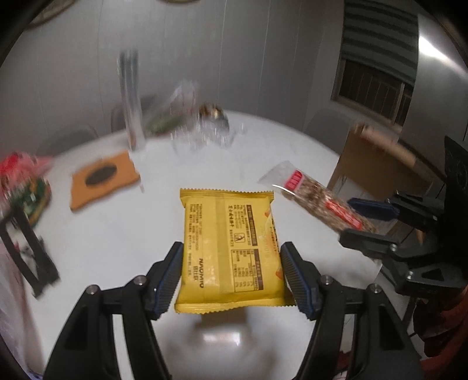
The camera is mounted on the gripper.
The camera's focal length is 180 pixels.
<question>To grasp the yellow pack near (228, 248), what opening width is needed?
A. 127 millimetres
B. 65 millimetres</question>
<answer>B.</answer>
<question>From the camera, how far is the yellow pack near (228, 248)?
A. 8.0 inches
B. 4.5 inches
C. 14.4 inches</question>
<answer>B.</answer>
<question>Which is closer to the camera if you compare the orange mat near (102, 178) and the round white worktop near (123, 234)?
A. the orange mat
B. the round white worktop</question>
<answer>B.</answer>
